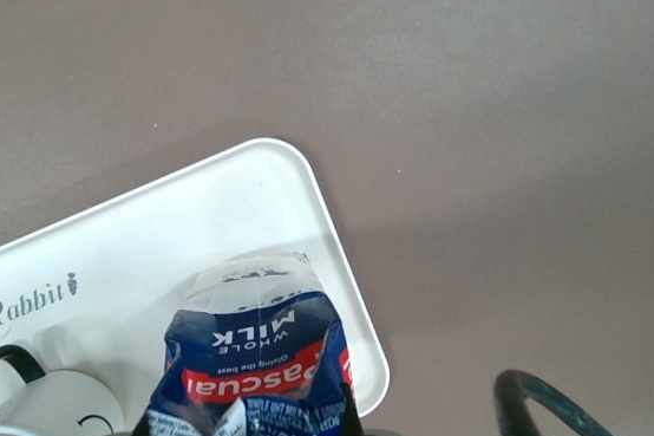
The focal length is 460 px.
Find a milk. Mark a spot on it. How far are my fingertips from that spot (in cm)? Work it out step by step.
Where the fingertips would meet: pixel (253, 404), depth ≈ 16.4 cm
Milk: pixel (257, 366), depth ≈ 12.8 cm
Forward = object depth - fingertip depth = 12.8 - 16.4 = -3.6 cm
Right of the fingertips ≈ 0.4 cm
Down from the fingertips ≈ -2.4 cm
Distance = √(forward² + right² + down²) = √((-3.6)² + 0.4² + (-2.4)²) = 4.3 cm
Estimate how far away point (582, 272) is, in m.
0.34
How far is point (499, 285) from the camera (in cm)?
34.3
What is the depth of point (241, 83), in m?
0.32
